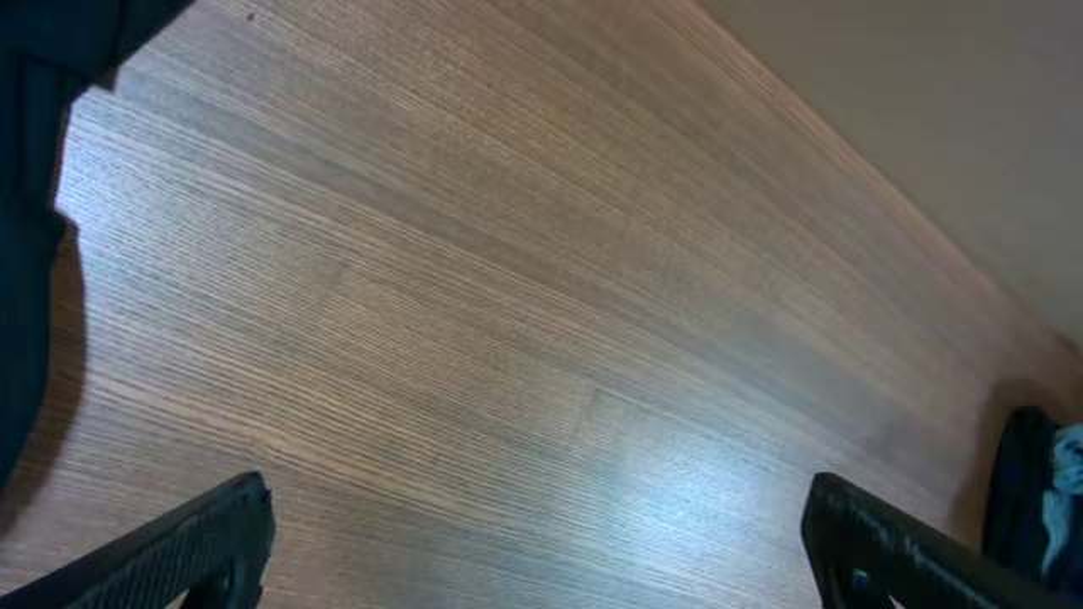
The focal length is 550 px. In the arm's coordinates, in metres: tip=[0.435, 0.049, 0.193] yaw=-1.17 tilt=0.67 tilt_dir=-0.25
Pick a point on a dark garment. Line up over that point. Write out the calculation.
Dark garment: pixel (70, 39)
Where the gripper would land: (363, 392)
Error right in the image ≈ -0.124 m
Error up in the image ≈ 0.148 m
Image right, in the arm's axes = (cos(yaw), sin(yaw)) = (cos(-1.17), sin(-1.17)) = (0.390, -0.921)
Image up, in the arm's axes = (-sin(yaw), cos(yaw)) = (0.921, 0.390)
Move = error right · image right + error up · image up = -0.124 · (0.390, -0.921) + 0.148 · (0.921, 0.390) = (0.088, 0.172) m
Target = tip + move = (0.435, 0.049) + (0.088, 0.172) = (0.523, 0.221) m
Length of the move = √(0.088² + 0.172²) = 0.193 m
Already lined up (within 0.02 m)? 0.193 ≥ 0.02, so no
